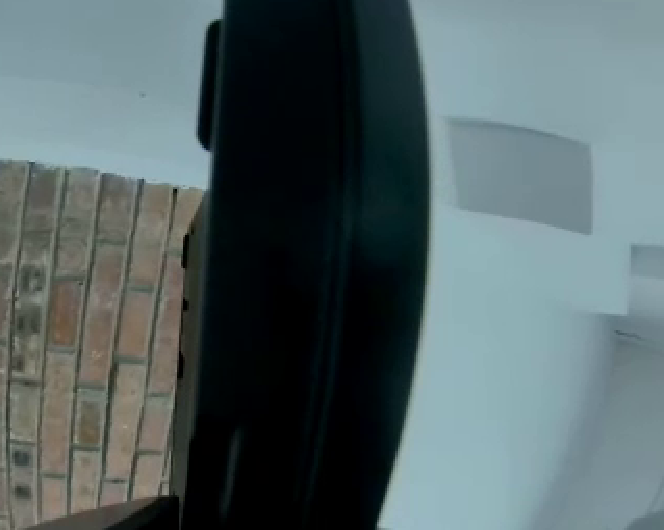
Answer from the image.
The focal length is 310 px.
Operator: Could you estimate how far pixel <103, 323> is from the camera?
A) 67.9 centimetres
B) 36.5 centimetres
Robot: B
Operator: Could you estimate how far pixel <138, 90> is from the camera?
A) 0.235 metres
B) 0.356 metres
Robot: A
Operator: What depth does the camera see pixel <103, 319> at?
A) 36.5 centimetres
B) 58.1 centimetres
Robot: A
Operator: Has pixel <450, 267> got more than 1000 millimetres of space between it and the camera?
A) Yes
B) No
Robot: B
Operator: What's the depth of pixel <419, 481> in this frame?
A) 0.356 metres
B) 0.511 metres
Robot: B
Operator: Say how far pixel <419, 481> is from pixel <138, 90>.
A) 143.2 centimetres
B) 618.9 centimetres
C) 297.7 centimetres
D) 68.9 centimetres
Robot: D
